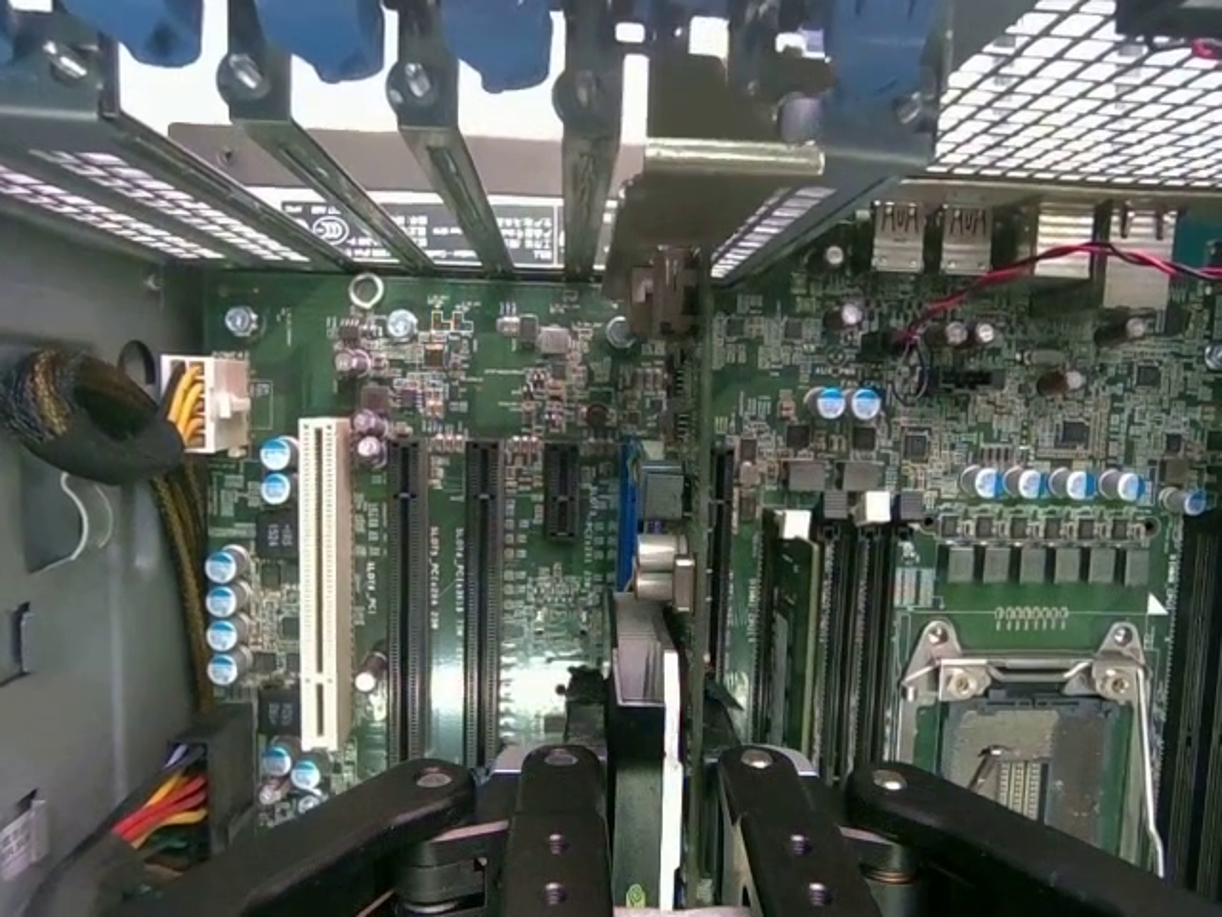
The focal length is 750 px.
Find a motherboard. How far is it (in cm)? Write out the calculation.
Position in the image: (923, 526)
Opposite edges: (211, 527), (1176, 571)
Span in pixels = sqrt((1176 - 211)**2 + (571 - 527)**2) = 966 px
Actual span ~ 27.3 cm
Depth = focal length * actual span / span in pixels = 750 * 27.3 / 966 = 21.2 cm
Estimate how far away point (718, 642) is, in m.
0.208
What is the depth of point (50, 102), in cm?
8.9
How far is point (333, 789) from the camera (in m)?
0.207
